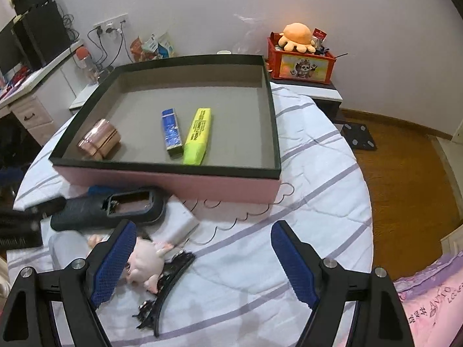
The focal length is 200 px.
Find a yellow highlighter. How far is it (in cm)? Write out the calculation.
Position in the image: (196, 144)
Edges: (188, 134), (207, 138)
Apparent size = √((207 - 188)² + (138 - 134)²) = 19 px
Physical size ≈ 2.5 cm
Depth = focal length · physical size / apparent size = 200 · 2.5 / 19 = 26.3 cm
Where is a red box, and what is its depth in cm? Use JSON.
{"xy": [312, 68], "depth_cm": 79.4}
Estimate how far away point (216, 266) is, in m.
0.175
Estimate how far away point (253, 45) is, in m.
0.889
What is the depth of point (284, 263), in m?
0.091
